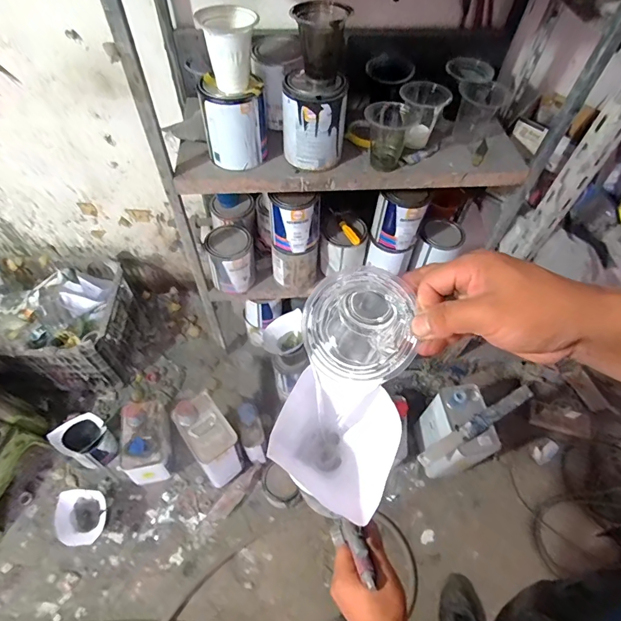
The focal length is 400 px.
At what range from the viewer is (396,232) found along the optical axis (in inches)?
33.85

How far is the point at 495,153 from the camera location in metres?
0.740

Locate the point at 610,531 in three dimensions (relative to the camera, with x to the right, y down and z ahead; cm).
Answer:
(86.2, 63.3, 116.9)

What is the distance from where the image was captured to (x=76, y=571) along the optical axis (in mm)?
1060

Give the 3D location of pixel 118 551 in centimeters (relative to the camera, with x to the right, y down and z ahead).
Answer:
(-51.2, 64.1, 109.1)

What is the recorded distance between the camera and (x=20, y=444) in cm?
109.4

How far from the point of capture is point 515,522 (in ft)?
3.832

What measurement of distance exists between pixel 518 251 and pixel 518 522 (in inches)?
32.05

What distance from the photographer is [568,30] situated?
2.748ft

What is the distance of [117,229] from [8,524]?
882 mm

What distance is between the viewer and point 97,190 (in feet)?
3.712

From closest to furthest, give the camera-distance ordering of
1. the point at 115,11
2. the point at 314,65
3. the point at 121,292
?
the point at 115,11, the point at 314,65, the point at 121,292

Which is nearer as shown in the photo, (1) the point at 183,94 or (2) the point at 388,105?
(2) the point at 388,105

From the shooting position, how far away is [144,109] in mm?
591

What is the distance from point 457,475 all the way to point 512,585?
28.6cm

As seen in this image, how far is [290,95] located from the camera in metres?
0.624

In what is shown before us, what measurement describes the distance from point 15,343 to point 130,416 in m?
0.409

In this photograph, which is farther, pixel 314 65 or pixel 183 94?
pixel 183 94

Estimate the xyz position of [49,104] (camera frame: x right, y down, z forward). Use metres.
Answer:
(-0.602, -0.476, 0.910)

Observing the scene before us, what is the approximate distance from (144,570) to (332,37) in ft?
4.175

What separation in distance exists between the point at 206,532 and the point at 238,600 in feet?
0.601

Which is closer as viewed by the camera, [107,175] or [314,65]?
[314,65]

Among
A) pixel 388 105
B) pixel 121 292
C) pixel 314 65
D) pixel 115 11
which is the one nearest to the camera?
pixel 115 11
